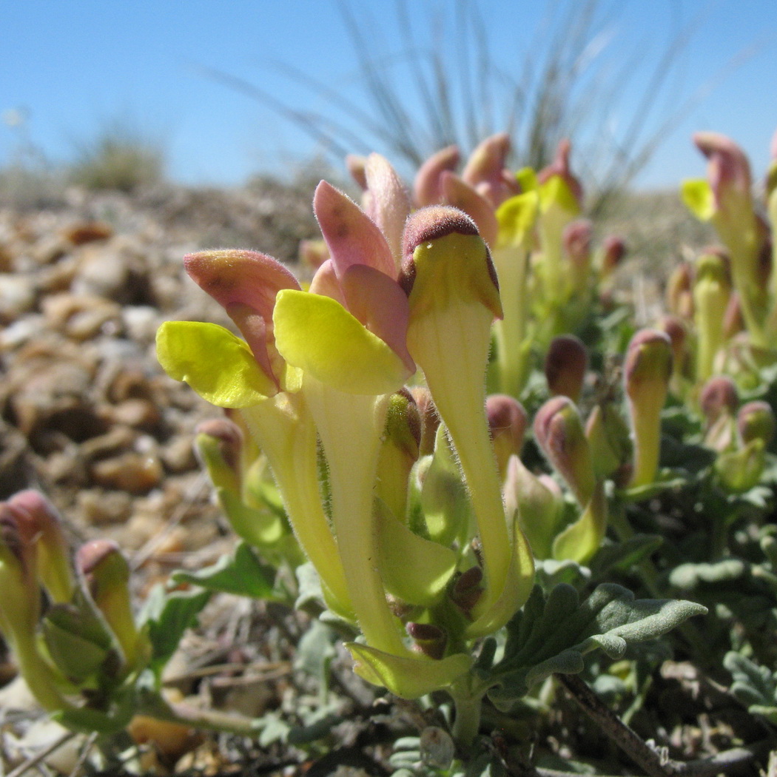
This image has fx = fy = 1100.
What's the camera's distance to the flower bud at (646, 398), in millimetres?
98 mm
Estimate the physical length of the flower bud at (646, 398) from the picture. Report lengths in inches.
0.5 in
